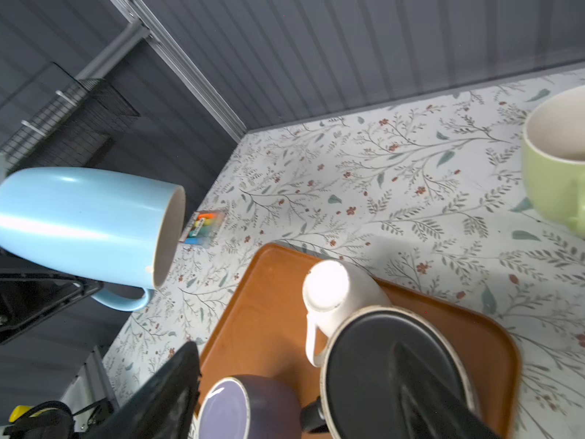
As a shutter curtain closes across the frame starting from the left, which is hidden last, the upside-down black mug at pixel [393, 372] or the blue mug at pixel [78, 224]?
=> The upside-down black mug.
Someone ordered these by distance from the lens, farthest first: the upside-down black mug at pixel [393, 372], then the blue mug at pixel [78, 224]. Is that wrong or correct?
=> Wrong.
Which side of centre, left or right, is the only one the upside-down black mug at pixel [393, 372] is present in?
=> Right.
With focus locked on the blue mug at pixel [78, 224], does the upside-down black mug at pixel [393, 372] sit behind the focus or in front of the focus?
=> In front of the focus.
Treated as a south-up map, would the upside-down black mug at pixel [393, 372] lie to the south of the blue mug at pixel [78, 224]?
=> No.
Counting everything to the gripper's left as seen by the camera, is the blue mug at pixel [78, 224] one of the things counted?
=> Yes.
